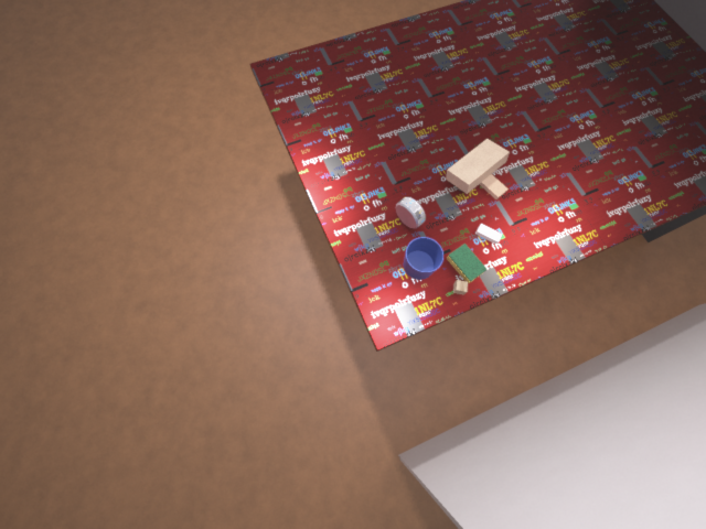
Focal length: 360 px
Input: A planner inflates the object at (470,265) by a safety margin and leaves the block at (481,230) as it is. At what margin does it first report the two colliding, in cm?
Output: 5.8 cm
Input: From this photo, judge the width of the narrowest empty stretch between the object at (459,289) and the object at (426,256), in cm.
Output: 6.1 cm
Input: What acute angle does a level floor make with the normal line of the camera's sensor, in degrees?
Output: 70°
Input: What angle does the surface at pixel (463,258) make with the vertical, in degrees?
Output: 90°
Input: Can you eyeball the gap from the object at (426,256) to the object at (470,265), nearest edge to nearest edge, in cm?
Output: 3.6 cm
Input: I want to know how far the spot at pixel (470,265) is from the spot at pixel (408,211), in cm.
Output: 21.6 cm
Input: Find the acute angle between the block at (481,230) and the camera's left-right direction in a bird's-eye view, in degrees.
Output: 30°
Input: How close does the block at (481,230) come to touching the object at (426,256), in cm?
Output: 14.7 cm
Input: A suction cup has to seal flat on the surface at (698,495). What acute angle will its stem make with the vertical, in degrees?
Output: 90°
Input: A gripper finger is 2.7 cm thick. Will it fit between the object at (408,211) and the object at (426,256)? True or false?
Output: true
